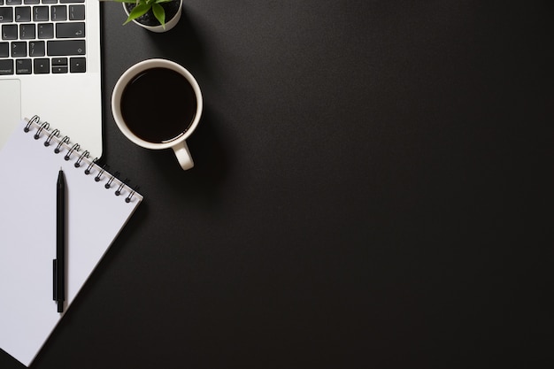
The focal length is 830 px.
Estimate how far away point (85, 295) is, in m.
0.85
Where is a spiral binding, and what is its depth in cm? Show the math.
Location: (80, 157)
Edges: (28, 120), (134, 196)
Span in the image = sqrt((134 - 28)^2 + (196 - 120)^2) = 130 px
True span ≈ 13.3 cm
Depth = focal length * true span / span in the image = 830 * 13.3 / 130 = 84.9 cm
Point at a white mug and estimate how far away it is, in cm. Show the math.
Location: (173, 142)
Edges: (133, 65), (191, 167)
Span in the image = sqrt((191 - 133)^2 + (167 - 65)^2) = 117 px
True span ≈ 11.5 cm
Depth = focal length * true span / span in the image = 830 * 11.5 / 117 = 81.6 cm
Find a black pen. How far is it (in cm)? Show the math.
Location: (59, 242)
Edges: (59, 311), (61, 168)
Span in the image = sqrt((61 - 59)^2 + (311 - 168)^2) = 143 px
True span ≈ 14.6 cm
Depth = focal length * true span / span in the image = 830 * 14.6 / 143 = 84.7 cm
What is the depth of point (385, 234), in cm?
85.8
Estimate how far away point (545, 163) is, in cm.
86.0
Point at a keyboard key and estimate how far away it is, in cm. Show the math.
Location: (65, 48)
Edges: (46, 49), (84, 46)
Span in the image = sqrt((84 - 46)^2 + (49 - 46)^2) = 38 px
True span ≈ 3.8 cm
Depth = focal length * true span / span in the image = 830 * 3.8 / 38 = 83.0 cm
